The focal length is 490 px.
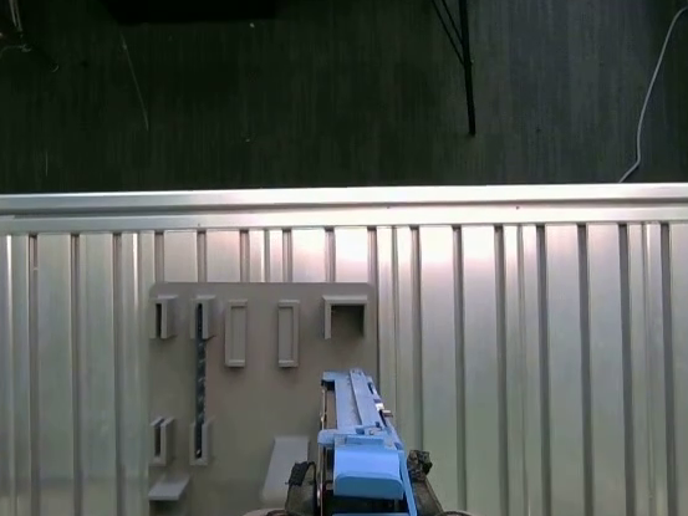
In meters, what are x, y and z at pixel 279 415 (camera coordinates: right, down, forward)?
(-0.058, 0.142, 0.436)

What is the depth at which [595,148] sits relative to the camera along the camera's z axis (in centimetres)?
130.0

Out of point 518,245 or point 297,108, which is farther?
point 297,108

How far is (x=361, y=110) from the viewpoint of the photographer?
1.277 m

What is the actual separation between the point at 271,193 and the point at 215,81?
94.6 centimetres

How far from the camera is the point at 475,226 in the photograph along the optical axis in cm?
46.4

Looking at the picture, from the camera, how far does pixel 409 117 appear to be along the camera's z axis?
128.0cm

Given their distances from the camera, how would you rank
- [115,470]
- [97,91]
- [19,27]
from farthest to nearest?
[97,91] → [19,27] → [115,470]

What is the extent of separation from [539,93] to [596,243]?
97.0 cm

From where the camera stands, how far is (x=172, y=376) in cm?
43.5

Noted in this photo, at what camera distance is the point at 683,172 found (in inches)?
51.64

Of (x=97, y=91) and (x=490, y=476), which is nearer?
(x=490, y=476)

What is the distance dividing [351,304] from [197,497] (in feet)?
0.735

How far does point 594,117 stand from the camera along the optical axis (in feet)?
4.288

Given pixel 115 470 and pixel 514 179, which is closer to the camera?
pixel 115 470

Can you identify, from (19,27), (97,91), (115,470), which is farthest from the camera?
(97,91)

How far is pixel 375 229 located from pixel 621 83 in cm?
118.5

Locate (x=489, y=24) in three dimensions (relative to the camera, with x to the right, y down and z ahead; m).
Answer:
(0.378, -0.609, 1.310)

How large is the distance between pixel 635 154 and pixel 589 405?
1.078 m

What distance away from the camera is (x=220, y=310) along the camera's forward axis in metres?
0.438

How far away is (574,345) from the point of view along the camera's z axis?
1.511ft

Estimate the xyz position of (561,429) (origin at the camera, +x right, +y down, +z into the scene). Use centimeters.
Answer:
(20.2, 16.0, 45.6)

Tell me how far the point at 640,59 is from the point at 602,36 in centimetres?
11.4
